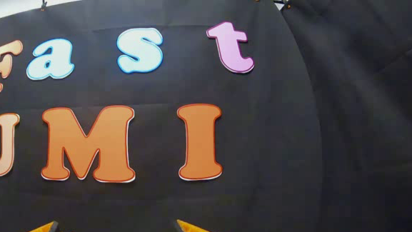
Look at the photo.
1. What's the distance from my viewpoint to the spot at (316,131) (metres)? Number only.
0.904
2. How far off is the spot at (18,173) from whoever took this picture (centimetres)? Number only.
62.4
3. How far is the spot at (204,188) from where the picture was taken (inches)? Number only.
29.4
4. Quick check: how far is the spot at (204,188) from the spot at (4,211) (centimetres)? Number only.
77.3
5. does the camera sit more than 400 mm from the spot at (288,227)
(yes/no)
Yes.
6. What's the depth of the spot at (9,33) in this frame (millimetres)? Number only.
836
